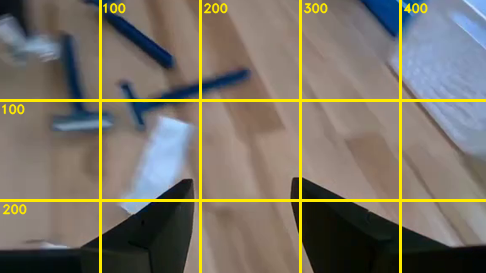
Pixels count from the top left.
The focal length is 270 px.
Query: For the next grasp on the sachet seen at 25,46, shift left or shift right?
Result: left
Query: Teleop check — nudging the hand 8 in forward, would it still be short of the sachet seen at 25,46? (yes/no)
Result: no
